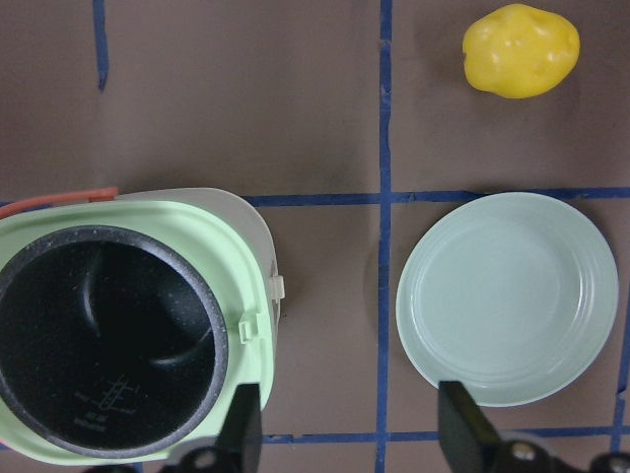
Is the distance from the camera to the spot at (375, 377) smaller than the distance from the camera to the spot at (99, 298)? No
Is the distance from the camera to the spot at (363, 54) smaller than the distance from the camera to the spot at (225, 215)? No
From this vantage point, how far off is the spot at (456, 272)? Tell me briefly. Maybe 16.9 in.
Can you measure the spot at (321, 176) to the spot at (363, 54)? Tell me briefly. Close to 4.4 in.
